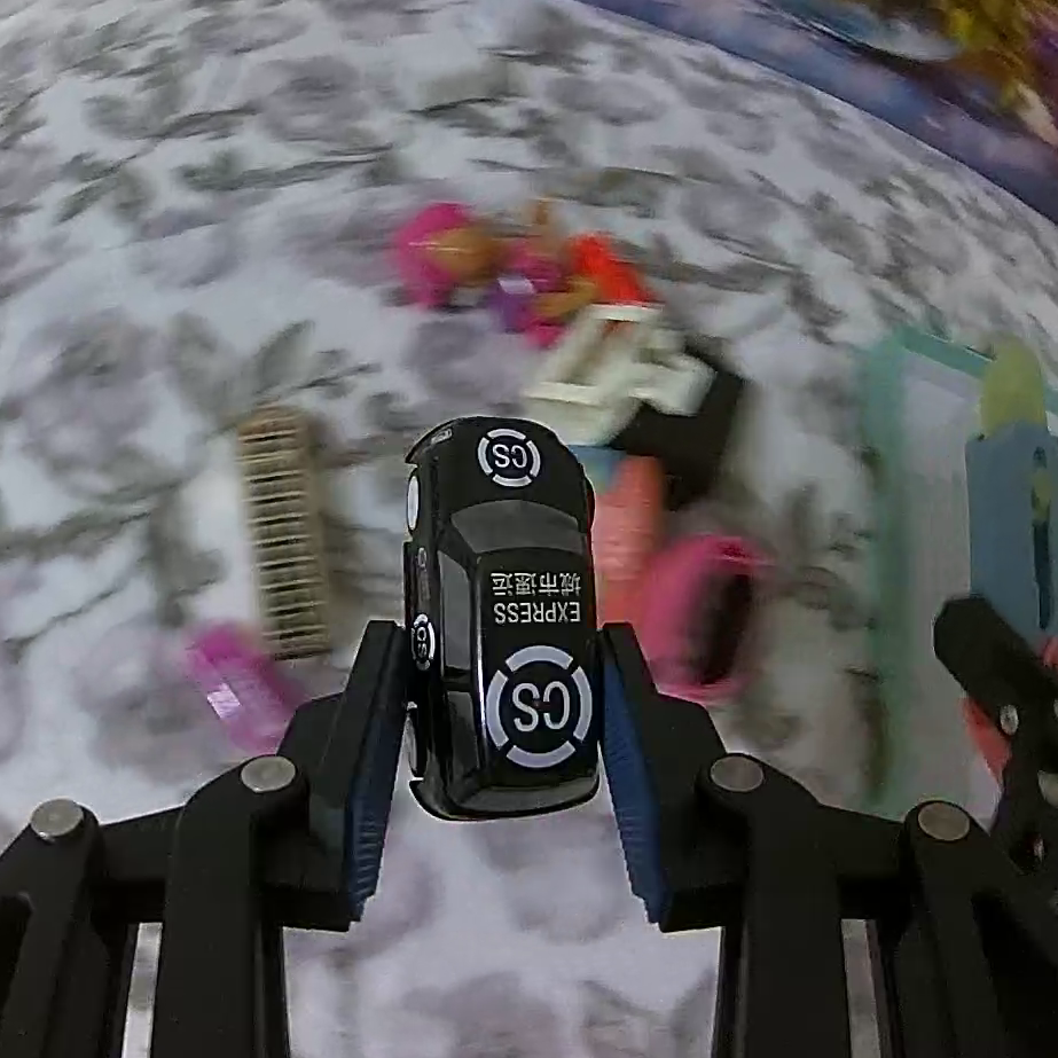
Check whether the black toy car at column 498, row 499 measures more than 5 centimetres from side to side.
No.
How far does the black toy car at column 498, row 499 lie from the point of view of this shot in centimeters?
Approximately 11.6 centimetres.
